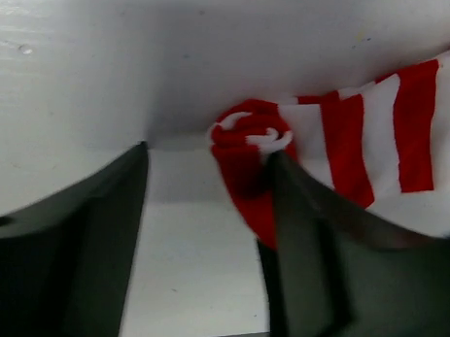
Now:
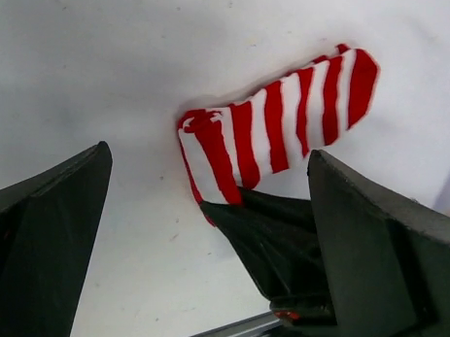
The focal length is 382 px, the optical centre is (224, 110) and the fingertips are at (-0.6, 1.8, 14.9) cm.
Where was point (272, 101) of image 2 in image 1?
[412, 94]
